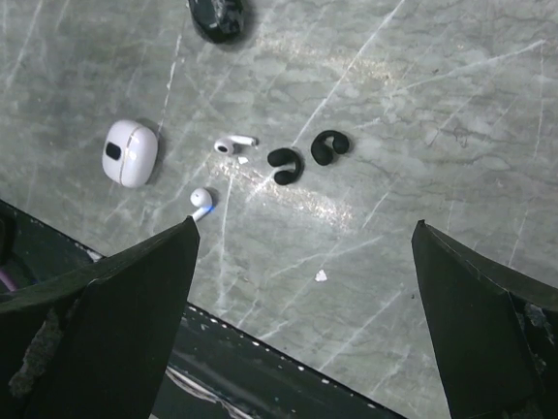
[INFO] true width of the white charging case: 43 millimetres
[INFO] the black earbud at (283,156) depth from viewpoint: 275 millimetres
